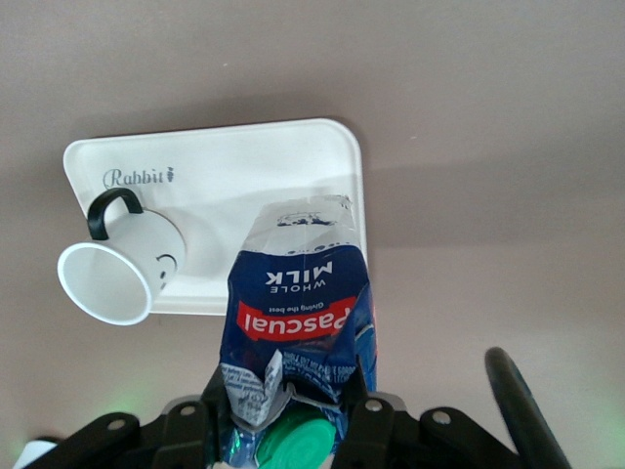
At what distance from the camera does the milk at pixel 298,303 appear?
A) 3 inches
B) 7 inches
C) 14 inches
-> B
Checking: how far is the point at 532,308 from my camera right now?
A) 15 inches
B) 8 inches
-> A
How far from the camera would you say the point at 189,345 is?
A) 20 inches
B) 12 inches
-> A
Tell me the distance from the camera to the point at 570,311.
A) 15 inches
B) 29 inches
-> A
Is the point at 213,389 more than 9 inches from where the picture was taken?
A) Yes
B) No
-> B
